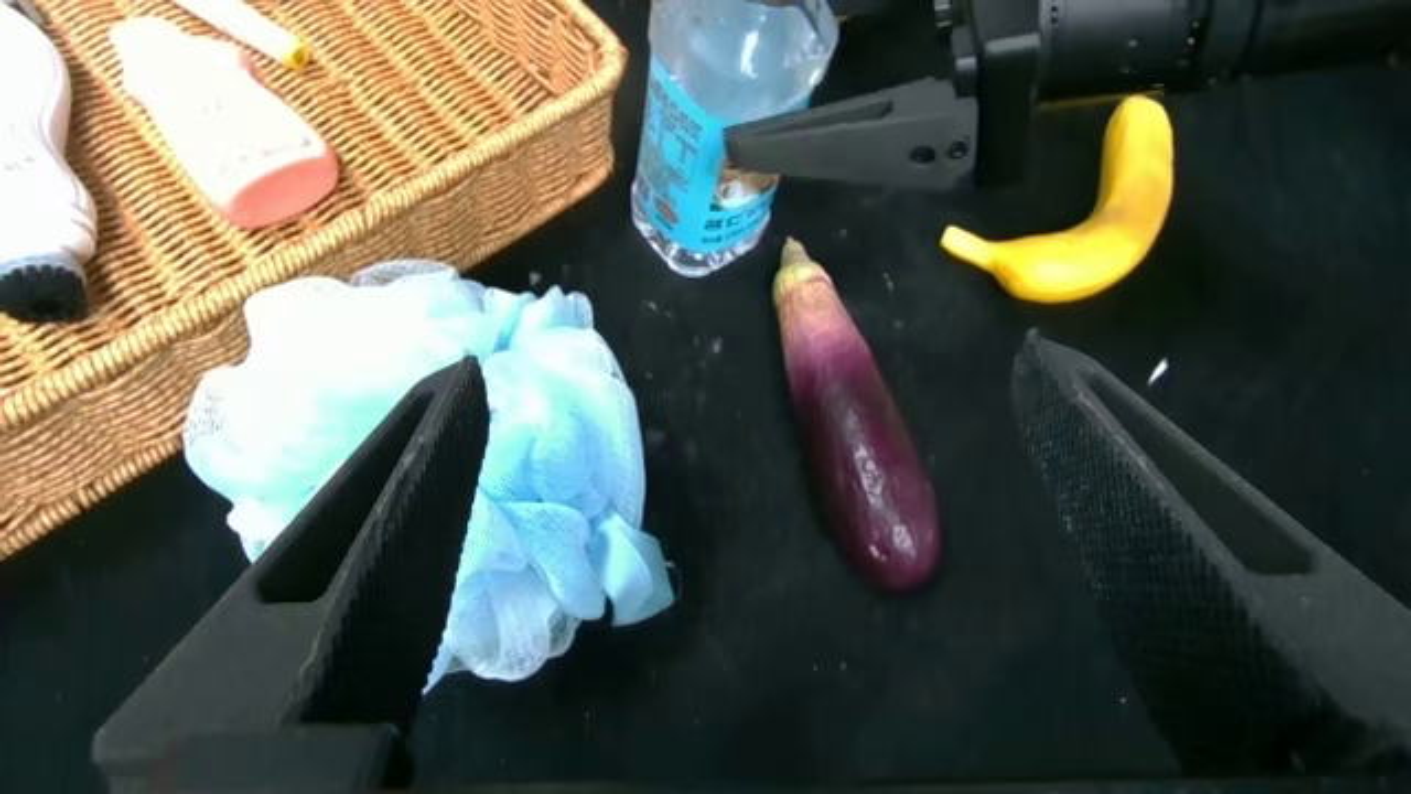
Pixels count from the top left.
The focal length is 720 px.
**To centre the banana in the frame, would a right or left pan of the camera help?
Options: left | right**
right

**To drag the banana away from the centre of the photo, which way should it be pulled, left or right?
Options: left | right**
right

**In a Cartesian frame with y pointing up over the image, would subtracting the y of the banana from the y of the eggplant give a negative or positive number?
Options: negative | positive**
negative

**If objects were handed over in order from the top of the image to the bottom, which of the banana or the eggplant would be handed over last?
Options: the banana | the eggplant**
the eggplant

